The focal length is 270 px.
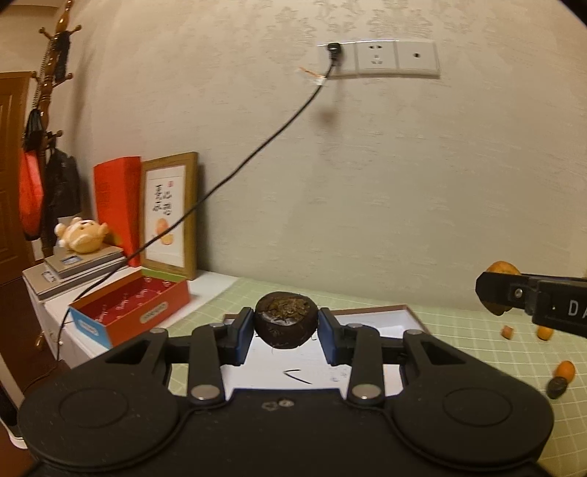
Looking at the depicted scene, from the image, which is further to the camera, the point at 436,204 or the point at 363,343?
the point at 436,204

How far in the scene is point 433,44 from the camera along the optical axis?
384 millimetres

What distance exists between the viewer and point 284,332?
135 mm

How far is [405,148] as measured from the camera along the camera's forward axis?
48.7 centimetres

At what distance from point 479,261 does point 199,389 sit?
59.4 centimetres

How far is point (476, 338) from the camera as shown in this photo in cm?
39.5

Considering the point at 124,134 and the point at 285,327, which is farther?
the point at 124,134

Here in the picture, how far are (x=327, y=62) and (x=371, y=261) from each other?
450mm

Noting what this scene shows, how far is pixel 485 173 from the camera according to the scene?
42.6cm

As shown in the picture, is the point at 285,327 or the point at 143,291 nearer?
the point at 285,327

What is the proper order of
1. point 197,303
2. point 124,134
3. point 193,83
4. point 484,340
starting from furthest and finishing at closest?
1. point 124,134
2. point 193,83
3. point 197,303
4. point 484,340

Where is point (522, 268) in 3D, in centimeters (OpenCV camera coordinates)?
(50.6, 4.2, 42.9)

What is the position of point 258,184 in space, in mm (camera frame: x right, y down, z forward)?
(-74, -155, 647)

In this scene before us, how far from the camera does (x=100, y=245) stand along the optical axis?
81.7 centimetres

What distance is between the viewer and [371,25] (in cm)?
42.4

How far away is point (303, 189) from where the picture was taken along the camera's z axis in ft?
1.98

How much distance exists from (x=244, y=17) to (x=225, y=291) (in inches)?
28.46

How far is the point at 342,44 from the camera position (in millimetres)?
459

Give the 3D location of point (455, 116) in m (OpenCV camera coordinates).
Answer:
(0.330, -0.261, 0.421)

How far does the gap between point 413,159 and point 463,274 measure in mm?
265

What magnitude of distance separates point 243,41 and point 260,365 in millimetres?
731

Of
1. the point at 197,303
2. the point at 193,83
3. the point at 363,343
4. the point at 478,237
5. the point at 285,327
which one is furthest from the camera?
the point at 193,83
